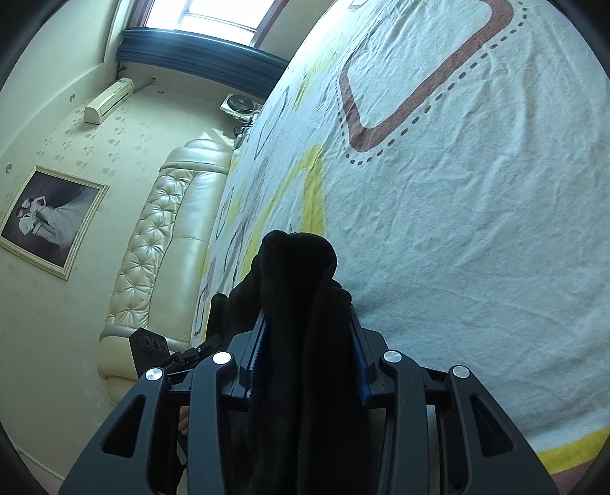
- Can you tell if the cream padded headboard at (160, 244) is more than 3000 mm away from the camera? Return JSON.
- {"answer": false}
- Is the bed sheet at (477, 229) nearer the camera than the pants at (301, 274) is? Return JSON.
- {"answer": true}
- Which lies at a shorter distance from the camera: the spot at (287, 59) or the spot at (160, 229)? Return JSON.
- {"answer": "spot at (160, 229)"}
